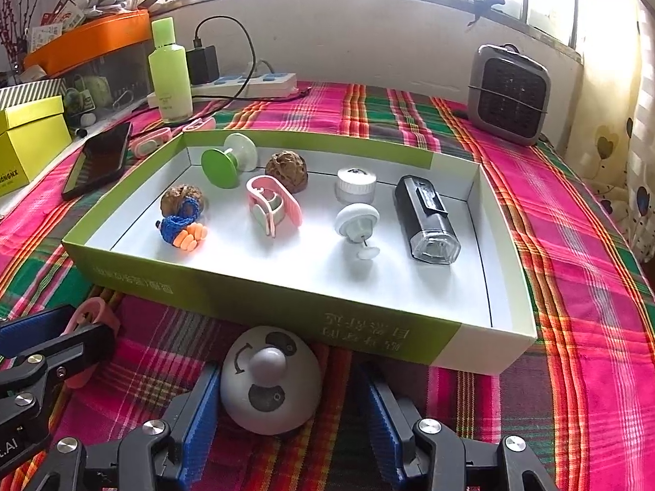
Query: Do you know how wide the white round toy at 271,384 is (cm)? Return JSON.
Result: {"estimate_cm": 3.8}
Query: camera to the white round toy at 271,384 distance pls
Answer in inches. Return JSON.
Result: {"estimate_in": 4.1}
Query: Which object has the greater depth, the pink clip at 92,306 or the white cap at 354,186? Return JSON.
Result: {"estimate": "white cap"}
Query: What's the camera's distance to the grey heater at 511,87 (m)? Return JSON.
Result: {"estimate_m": 0.247}
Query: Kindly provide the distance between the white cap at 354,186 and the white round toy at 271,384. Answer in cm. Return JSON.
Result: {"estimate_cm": 13.6}
